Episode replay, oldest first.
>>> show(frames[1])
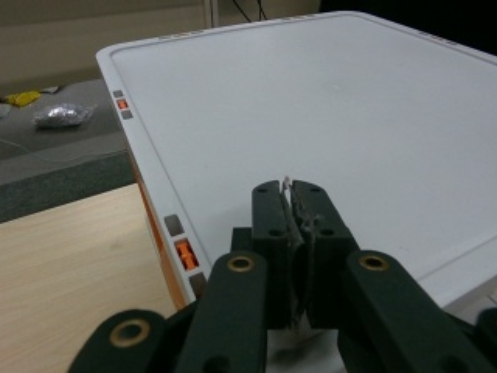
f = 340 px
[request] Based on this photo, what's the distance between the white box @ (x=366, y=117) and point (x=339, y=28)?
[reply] 152 millimeters.
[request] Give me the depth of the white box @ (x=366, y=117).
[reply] 173 millimeters.
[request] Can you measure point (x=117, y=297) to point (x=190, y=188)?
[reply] 202 millimeters.
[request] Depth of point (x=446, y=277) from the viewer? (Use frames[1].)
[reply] 95 millimeters.
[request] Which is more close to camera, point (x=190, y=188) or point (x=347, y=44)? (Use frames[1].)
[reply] Point (x=190, y=188).
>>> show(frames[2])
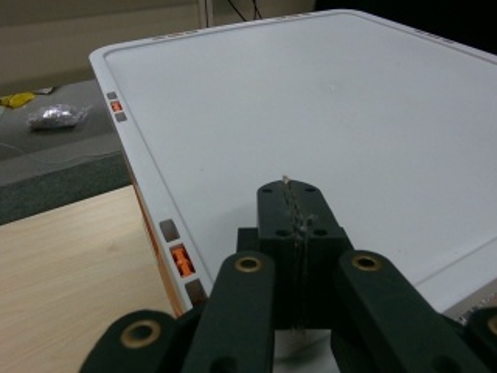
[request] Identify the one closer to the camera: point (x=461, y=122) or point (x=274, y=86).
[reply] Point (x=461, y=122).
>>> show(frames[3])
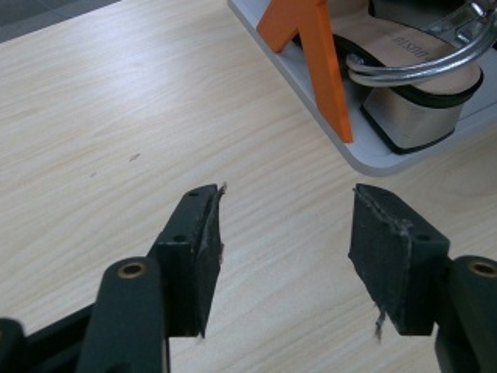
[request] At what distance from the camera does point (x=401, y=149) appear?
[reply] 224 millimeters.
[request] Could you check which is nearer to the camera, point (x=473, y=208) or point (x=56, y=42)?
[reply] Point (x=473, y=208).
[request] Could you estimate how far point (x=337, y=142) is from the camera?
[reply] 247 millimeters.
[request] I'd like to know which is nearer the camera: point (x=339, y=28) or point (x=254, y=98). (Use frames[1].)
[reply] Point (x=254, y=98).
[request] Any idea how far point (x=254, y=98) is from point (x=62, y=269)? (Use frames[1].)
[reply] 243 millimeters.
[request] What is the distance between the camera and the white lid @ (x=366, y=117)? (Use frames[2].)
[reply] 172 millimeters.
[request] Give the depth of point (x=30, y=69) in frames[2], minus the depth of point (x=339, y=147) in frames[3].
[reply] 1042 millimeters.
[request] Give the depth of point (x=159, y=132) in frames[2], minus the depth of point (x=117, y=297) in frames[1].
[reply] -125 millimeters.
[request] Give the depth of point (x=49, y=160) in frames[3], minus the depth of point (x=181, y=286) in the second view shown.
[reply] 201 millimeters.
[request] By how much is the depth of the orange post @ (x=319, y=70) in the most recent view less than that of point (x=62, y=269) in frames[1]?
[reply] 82 millimeters.
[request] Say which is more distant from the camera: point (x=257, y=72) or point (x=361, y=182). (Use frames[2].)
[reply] Point (x=257, y=72).
